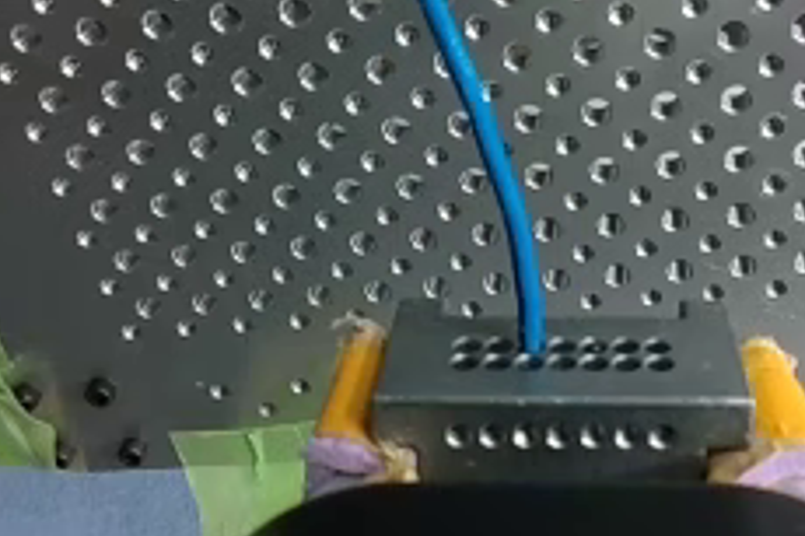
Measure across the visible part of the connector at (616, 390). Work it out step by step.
Real size ~ 4.1 cm
Edge pixels: (376, 390), (747, 390)
Apparent size = 747 - 376 = 371 px
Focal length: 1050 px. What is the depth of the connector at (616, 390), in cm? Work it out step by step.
Depth = focal length * real size / apparent size = 1050 * 4.1 / 371 = 11.6 cm
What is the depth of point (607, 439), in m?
0.116
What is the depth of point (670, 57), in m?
0.293
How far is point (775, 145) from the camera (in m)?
0.307
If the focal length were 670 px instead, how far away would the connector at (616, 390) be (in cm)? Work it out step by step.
Depth = focal length * real size / apparent size = 670 * 4.1 / 371 = 7.4 cm
